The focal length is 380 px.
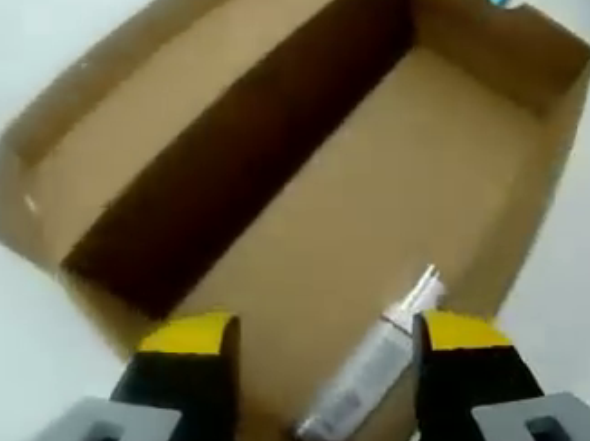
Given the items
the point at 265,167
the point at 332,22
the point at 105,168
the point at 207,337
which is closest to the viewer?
the point at 207,337

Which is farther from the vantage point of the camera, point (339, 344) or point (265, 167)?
point (265, 167)

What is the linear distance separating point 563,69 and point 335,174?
17.6 cm

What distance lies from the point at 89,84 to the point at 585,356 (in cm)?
41.4

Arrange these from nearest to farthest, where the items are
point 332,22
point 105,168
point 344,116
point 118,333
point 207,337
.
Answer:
1. point 207,337
2. point 118,333
3. point 105,168
4. point 332,22
5. point 344,116

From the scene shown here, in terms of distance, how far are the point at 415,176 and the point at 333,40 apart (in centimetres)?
10.3

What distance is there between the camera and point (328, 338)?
0.708 ft

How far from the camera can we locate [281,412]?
0.666 ft

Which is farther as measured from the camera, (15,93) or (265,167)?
(15,93)

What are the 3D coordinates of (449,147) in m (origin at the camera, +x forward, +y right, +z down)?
(0.249, 0.108, -0.049)

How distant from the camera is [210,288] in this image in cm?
22.9

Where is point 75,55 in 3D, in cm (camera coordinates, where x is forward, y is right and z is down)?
(30.4, -22.0, -14.9)

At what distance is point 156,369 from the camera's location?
0.276 feet

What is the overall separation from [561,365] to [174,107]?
0.288 metres

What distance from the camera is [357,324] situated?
8.55 inches

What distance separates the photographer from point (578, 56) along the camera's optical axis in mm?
180

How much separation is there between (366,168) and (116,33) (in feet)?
0.713

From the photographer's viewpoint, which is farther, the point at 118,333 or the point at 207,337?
the point at 118,333

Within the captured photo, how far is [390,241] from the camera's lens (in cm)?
23.2

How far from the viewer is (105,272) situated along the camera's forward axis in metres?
0.173

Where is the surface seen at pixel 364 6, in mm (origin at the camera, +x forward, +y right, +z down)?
(213, 44, -136)

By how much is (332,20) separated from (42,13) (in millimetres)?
377

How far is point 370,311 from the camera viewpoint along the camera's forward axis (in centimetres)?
21.9
